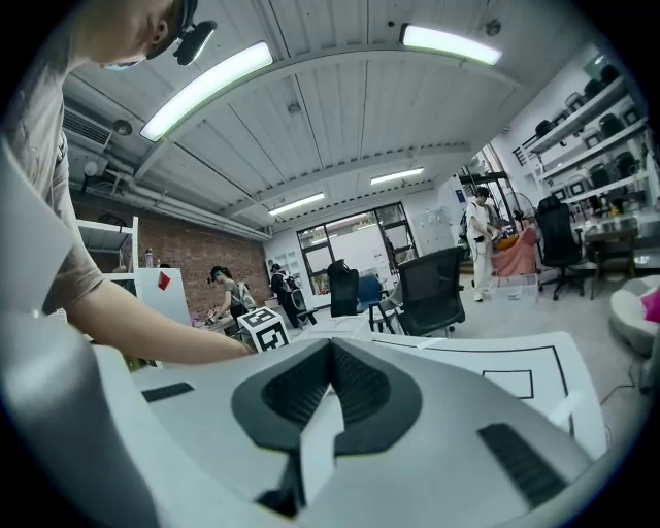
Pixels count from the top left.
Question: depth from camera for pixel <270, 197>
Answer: ~2772 mm

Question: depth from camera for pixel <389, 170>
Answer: ~3179 mm

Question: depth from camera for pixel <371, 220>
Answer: ~4195 mm

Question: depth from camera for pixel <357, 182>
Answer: ~3422 mm

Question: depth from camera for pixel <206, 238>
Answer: ~2528 mm

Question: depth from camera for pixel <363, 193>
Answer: ~4120 mm

